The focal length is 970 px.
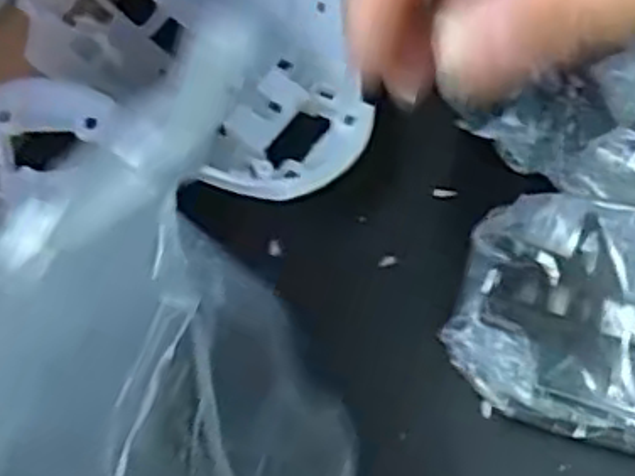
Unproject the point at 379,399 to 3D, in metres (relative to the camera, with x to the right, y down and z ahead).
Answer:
(0.018, 0.046, 0.278)

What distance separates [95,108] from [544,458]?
0.158 meters

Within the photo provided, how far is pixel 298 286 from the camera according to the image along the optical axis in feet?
0.947

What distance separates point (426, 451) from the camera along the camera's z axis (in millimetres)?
273

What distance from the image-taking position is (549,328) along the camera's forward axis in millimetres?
260

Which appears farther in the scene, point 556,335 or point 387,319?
point 387,319

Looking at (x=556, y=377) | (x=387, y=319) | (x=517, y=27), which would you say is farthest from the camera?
(x=387, y=319)

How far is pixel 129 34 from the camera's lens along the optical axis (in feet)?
1.007

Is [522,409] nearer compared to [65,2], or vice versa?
[522,409]

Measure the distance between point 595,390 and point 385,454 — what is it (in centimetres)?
6.1

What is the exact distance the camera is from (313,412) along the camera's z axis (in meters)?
0.207

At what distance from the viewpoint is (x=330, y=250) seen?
0.954 ft

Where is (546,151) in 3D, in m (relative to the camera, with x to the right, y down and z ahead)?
(0.066, -0.025, 0.276)

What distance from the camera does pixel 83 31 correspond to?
0.979 ft

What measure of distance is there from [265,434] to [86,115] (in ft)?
0.389

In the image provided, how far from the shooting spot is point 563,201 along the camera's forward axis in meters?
0.263

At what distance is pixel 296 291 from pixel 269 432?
9.7 cm

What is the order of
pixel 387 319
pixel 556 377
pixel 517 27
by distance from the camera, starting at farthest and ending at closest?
pixel 387 319
pixel 556 377
pixel 517 27

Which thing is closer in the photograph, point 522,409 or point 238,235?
point 522,409

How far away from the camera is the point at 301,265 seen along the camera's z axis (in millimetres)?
289

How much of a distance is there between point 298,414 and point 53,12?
0.521ft

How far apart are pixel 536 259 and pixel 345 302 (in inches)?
2.34

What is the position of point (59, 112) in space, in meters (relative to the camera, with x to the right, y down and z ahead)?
(-0.071, -0.035, 0.268)
